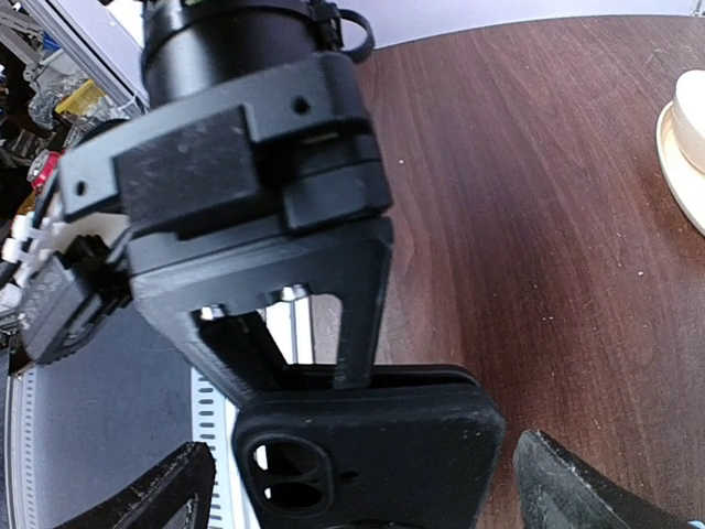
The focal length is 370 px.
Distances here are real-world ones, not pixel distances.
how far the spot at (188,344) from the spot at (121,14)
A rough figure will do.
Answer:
31 cm
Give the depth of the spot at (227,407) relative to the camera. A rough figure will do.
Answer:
30 cm
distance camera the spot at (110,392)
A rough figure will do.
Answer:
34 cm
